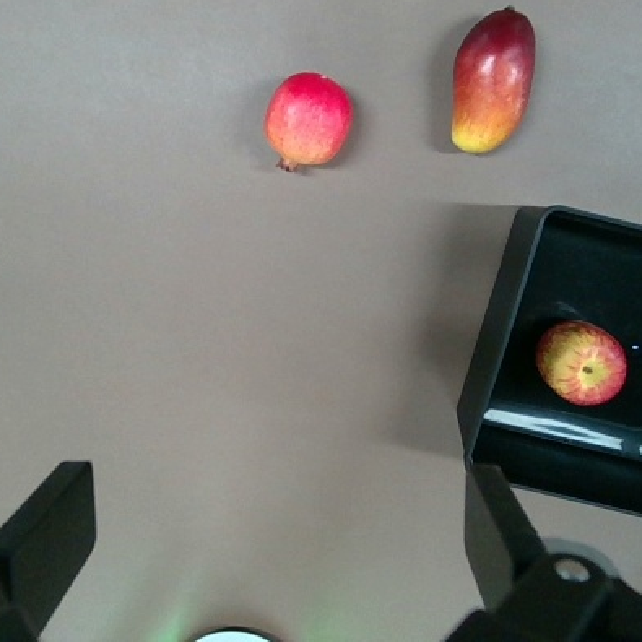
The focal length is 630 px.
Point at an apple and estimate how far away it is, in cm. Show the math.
Pixel: (582, 364)
Edge pixels: (537, 363), (626, 363)
Size in pixels = 626 − 537 = 89 px
True size ≈ 7.7 cm
Depth = focal length × true size ÷ size in pixels = 630 × 7.7 ÷ 89 = 54.5 cm
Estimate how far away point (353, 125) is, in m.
0.590
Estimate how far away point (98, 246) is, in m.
0.621
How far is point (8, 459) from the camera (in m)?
0.667
